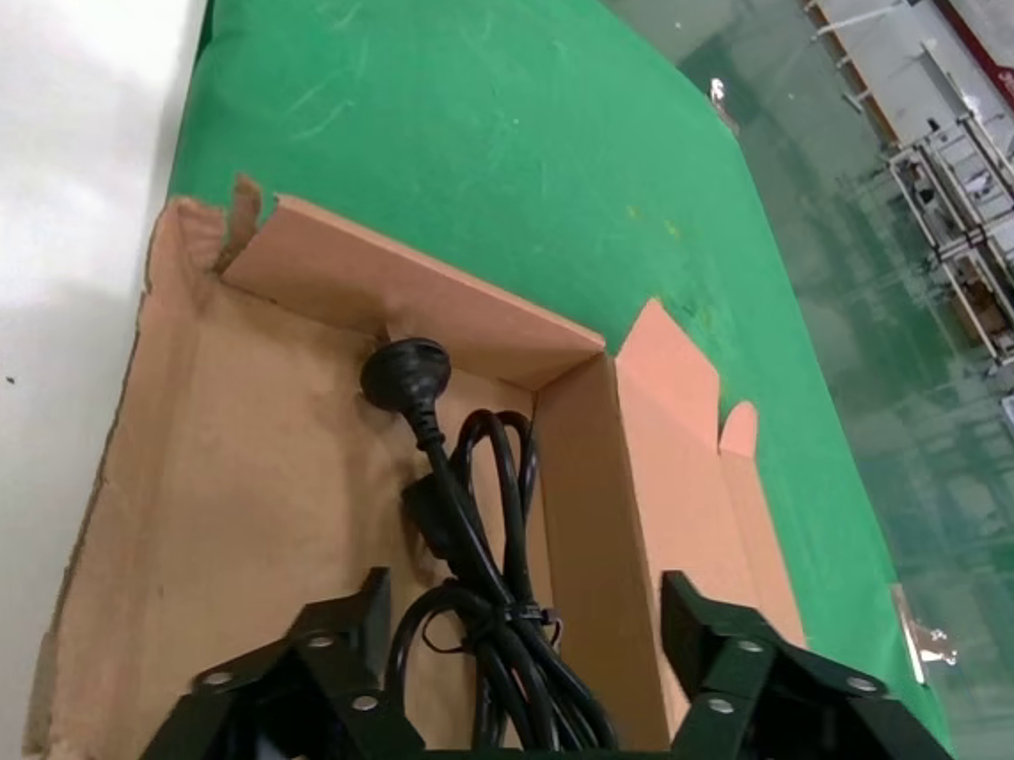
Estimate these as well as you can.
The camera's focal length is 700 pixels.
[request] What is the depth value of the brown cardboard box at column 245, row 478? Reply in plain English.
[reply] About 24.3 cm from the camera.
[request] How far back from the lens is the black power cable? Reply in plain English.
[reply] Its depth is about 21.7 cm.
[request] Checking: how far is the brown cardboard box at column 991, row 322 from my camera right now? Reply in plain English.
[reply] The depth is 444.2 cm.
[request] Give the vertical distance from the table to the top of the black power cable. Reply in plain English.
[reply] It reaches 7.8 cm.
